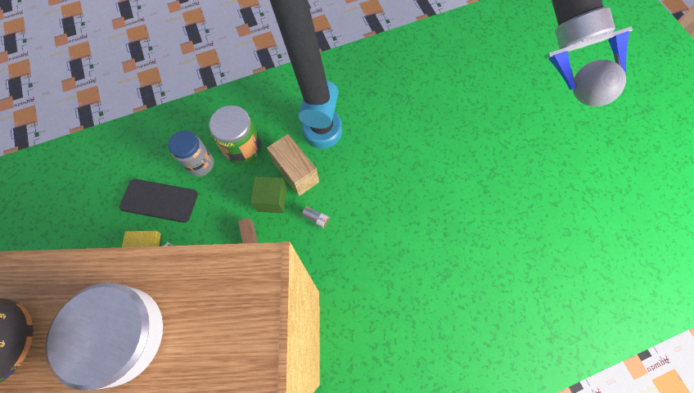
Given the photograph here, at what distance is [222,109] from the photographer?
76.7 cm

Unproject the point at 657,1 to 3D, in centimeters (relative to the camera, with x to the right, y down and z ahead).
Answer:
(78.7, -49.4, 99.5)

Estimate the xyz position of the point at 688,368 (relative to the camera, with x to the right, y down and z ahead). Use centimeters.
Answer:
(119.2, 59.8, 137.2)

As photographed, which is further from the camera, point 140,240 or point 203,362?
point 140,240

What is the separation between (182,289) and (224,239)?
422mm

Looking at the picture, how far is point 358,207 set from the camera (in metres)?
0.806

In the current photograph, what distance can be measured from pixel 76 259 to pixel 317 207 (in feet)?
1.545

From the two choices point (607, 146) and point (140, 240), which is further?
point (607, 146)

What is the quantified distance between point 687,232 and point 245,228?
87.1 centimetres

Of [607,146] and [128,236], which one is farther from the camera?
[607,146]

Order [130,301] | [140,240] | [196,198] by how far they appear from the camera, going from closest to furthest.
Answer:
1. [130,301]
2. [140,240]
3. [196,198]

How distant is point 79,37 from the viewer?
1.929 meters

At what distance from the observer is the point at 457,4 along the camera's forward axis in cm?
197.9

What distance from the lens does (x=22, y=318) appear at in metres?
0.349

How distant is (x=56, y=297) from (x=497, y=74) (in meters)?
0.917

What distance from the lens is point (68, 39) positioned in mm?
1924

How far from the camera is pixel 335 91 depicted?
2.501 feet

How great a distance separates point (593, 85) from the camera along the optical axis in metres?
0.557

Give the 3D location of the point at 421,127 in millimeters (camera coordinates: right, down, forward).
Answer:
(164, -153, 872)

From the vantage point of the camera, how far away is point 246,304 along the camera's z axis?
1.203 ft

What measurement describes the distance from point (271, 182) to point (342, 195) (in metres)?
0.149

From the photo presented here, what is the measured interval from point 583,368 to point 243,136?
0.748m

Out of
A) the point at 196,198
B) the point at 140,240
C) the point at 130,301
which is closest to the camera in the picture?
the point at 130,301
